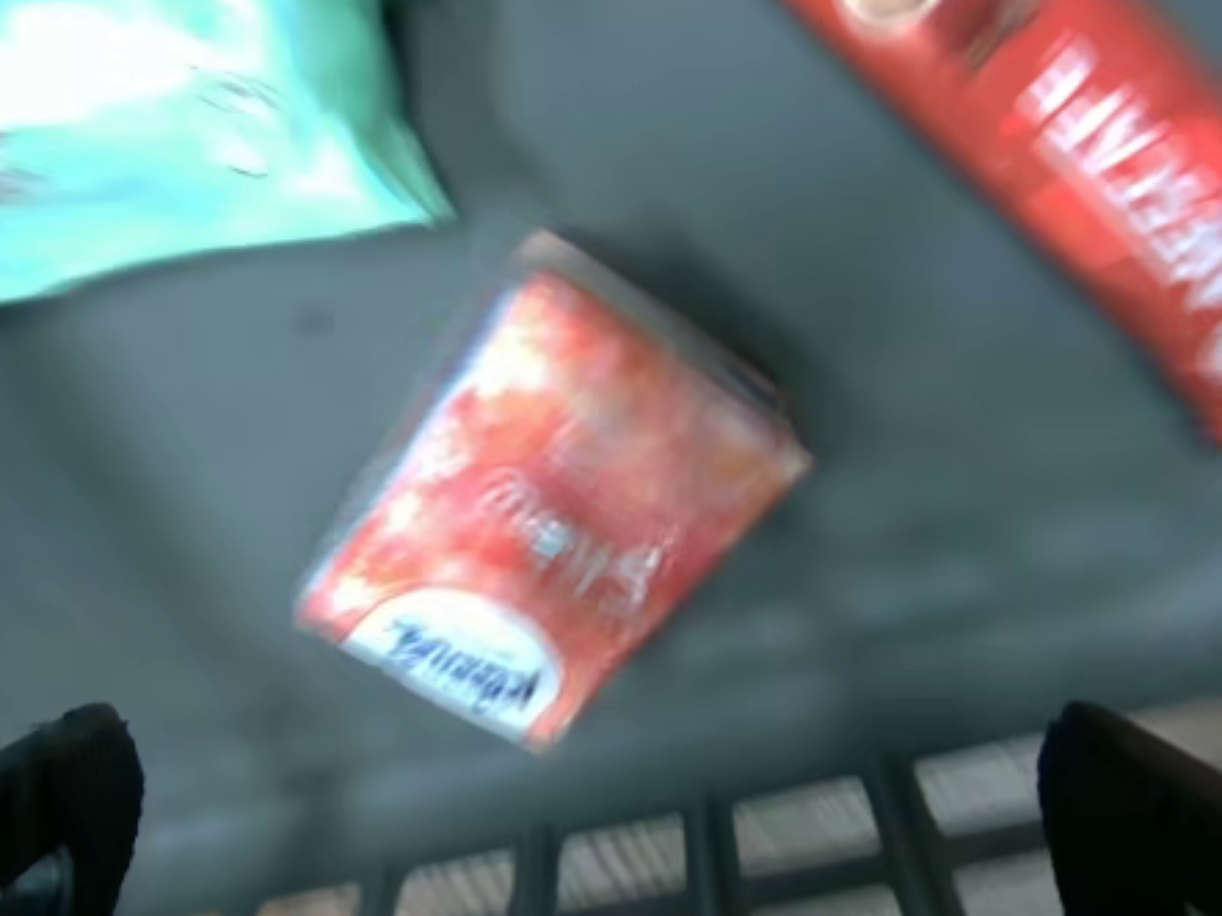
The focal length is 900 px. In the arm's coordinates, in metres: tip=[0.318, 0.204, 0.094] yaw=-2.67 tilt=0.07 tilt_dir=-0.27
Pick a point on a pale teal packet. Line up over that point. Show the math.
Pale teal packet: at (31, 114)
Where the gripper would land: (610, 528)
Gap right in the picture: about -0.080 m
Gap up in the picture: about 0.060 m
Picture right, in the arm's axes = (cos(yaw), sin(yaw)) = (cos(-2.67), sin(-2.67)) = (-0.891, -0.454)
Picture up, in the arm's axes = (-sin(yaw), cos(yaw)) = (0.454, -0.891)
Move = gap right * picture right + gap up * picture up = -0.080 * (-0.891, -0.454) + 0.060 * (0.454, -0.891) = (0.099, -0.017) m
New position = tip + move = (0.318, 0.204) + (0.099, -0.017) = (0.417, 0.187) m
Distance to move = sqrt(0.099^2 + (-0.017)^2) = 0.100 m
Lined up to begin with (within 0.02 m)? 0.100 >= 0.02, so no
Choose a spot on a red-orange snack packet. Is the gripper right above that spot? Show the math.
Red-orange snack packet: at (602, 456)
Where the gripper would land: (610, 528)
Gap right in the picture: about -0.001 m
Gap up in the picture: about 0.011 m
Picture right, in the arm's axes = (cos(yaw), sin(yaw)) = (cos(-2.67), sin(-2.67)) = (-0.891, -0.454)
Picture up, in the arm's axes = (-sin(yaw), cos(yaw)) = (0.454, -0.891)
Move = gap right * picture right + gap up * picture up = -0.001 * (-0.891, -0.454) + 0.011 * (0.454, -0.891) = (0.006, -0.009) m
New position = tip + move = (0.318, 0.204) + (0.006, -0.009) = (0.324, 0.195) m
Distance to move = sqrt(0.006^2 + (-0.009)^2) = 0.011 m
Lined up (within 0.02 m)? 0.011 < 0.02, so yes
